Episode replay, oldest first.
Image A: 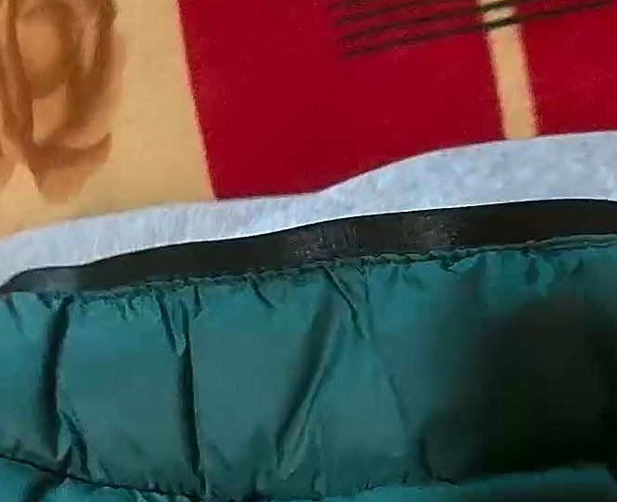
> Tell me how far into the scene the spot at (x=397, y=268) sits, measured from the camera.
Approximately 4.5 in.
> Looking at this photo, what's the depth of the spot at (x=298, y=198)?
Approximately 8.9 in.
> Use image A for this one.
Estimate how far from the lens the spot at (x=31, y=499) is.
Approximately 4.5 in.
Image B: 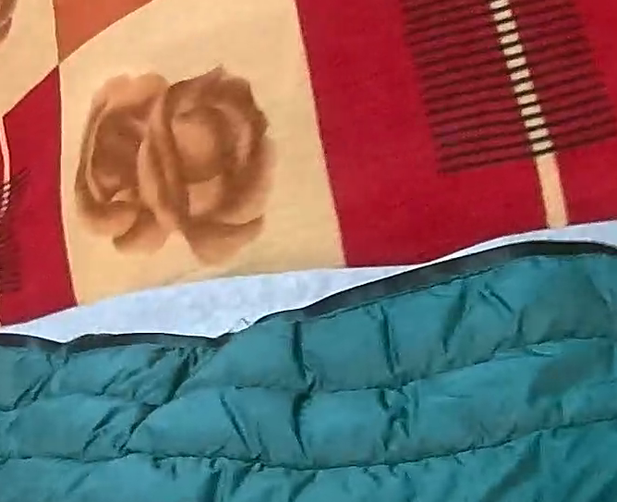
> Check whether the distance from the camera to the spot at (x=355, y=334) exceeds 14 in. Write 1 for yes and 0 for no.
0
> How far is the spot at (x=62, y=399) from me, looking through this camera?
Approximately 10.8 in.
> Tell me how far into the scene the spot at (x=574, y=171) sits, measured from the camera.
Approximately 12.9 in.
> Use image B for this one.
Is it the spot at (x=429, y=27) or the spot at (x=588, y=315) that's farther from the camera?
The spot at (x=429, y=27).
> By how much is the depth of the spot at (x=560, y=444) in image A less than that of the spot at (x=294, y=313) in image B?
7.3 in.
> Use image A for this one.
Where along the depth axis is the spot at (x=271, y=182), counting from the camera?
Approximately 10.3 in.
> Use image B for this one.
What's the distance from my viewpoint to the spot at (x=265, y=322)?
Approximately 10.7 in.
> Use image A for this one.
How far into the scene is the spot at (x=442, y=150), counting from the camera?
Approximately 8.4 in.
